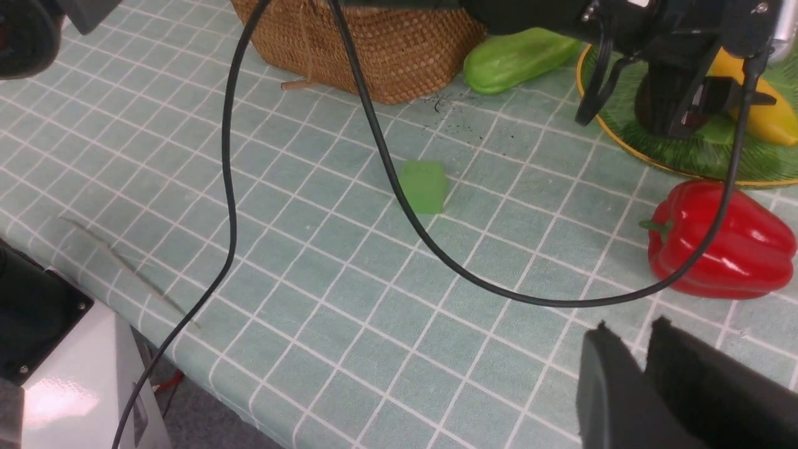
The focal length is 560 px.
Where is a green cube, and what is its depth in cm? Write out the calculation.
Location: (424, 185)
Opposite edges: (423, 160), (423, 214)
Span in pixels = 214 - 160 = 54 px
True span ≈ 4.8 cm
Depth = focal length × true span / span in pixels = 560 × 4.8 / 54 = 49.8 cm
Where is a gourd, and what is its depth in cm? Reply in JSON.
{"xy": [517, 55], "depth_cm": 53.0}
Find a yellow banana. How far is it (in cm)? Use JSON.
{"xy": [763, 118], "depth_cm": 45.4}
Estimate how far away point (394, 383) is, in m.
0.434
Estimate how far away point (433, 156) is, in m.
0.541
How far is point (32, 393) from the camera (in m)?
0.526
